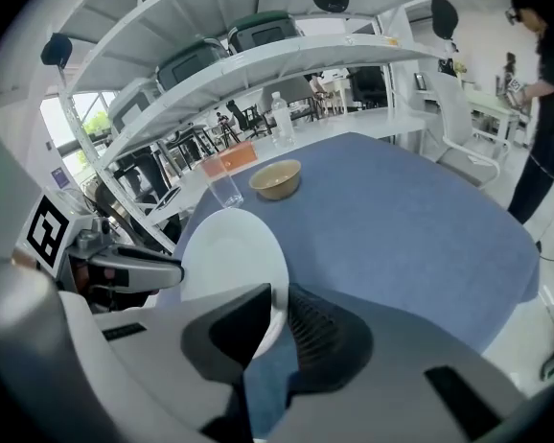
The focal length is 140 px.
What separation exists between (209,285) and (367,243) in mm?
201

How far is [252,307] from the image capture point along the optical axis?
84 mm

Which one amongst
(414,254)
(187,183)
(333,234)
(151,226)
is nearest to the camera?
(414,254)

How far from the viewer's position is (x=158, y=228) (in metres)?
0.666

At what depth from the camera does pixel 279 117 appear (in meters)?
0.492

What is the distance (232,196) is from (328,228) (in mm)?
229

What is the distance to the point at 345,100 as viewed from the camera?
7.479 ft

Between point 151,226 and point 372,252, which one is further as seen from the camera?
point 151,226

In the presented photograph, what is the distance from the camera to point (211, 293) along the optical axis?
0.494 ft

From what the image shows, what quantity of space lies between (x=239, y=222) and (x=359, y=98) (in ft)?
6.660

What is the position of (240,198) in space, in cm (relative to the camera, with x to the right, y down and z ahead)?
(-9.1, -5.5, 34.8)

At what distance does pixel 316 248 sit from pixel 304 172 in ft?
0.759

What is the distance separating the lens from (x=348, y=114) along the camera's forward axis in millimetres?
865

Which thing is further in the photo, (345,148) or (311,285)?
(345,148)

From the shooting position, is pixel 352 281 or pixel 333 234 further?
pixel 333 234

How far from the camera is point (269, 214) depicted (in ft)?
0.931

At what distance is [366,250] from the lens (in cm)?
16.1

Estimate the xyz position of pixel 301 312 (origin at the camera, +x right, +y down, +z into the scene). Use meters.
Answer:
(0.015, 0.059, 0.085)

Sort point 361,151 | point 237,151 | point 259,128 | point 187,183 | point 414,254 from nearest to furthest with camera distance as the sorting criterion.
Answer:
1. point 414,254
2. point 361,151
3. point 237,151
4. point 187,183
5. point 259,128

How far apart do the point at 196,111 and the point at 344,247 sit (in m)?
1.131

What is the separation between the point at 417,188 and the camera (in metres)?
0.185

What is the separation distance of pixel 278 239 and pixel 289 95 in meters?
1.193

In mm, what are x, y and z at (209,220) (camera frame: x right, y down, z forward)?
(-81, -1, 165)
